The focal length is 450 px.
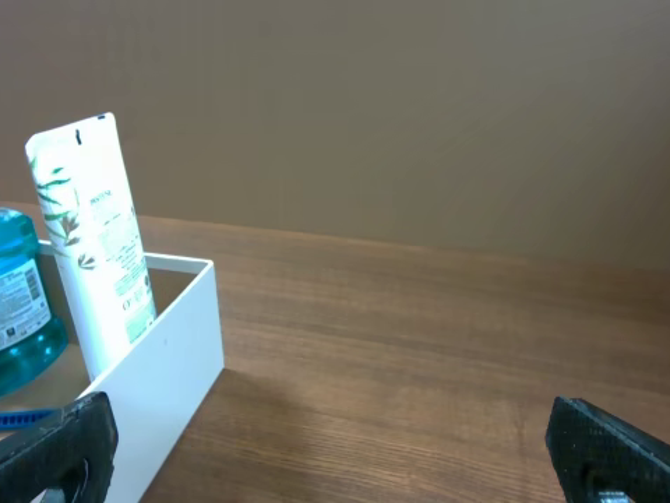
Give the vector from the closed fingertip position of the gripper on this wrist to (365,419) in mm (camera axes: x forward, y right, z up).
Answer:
(246, 21, -92)

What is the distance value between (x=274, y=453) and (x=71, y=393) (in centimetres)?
17.2

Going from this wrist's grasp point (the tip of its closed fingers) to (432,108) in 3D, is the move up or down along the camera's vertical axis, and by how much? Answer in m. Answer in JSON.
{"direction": "up", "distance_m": 0.207}

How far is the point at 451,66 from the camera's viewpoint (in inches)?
20.30

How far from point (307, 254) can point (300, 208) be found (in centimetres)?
8.1

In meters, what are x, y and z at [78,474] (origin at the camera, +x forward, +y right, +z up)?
(0.082, -0.047, -0.041)

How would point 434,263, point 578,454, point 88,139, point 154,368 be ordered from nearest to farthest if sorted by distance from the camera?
point 578,454 → point 88,139 → point 154,368 → point 434,263

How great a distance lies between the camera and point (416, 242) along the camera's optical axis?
62.7cm

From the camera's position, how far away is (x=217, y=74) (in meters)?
0.58

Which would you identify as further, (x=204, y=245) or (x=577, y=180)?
(x=204, y=245)

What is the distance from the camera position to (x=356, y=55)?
1.743ft

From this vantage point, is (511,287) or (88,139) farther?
(511,287)

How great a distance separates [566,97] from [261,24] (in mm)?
363

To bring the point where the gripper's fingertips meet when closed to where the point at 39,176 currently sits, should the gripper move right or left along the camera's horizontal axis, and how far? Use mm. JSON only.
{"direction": "left", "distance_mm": 145}

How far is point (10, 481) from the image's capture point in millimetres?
65

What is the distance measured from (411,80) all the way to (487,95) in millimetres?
91

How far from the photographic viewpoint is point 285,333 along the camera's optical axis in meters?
0.44

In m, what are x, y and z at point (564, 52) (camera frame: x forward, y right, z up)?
(0.484, 0.251, 0.217)

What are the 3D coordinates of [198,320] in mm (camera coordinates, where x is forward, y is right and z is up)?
(330, -98, -50)

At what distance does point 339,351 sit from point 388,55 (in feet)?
1.12

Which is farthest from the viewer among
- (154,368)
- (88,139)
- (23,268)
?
(23,268)

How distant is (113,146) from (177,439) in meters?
0.20

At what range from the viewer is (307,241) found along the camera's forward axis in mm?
627

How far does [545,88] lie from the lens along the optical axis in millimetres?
505

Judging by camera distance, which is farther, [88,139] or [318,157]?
[318,157]

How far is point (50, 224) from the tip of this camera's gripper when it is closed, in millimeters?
208

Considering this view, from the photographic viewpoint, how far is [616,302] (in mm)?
501
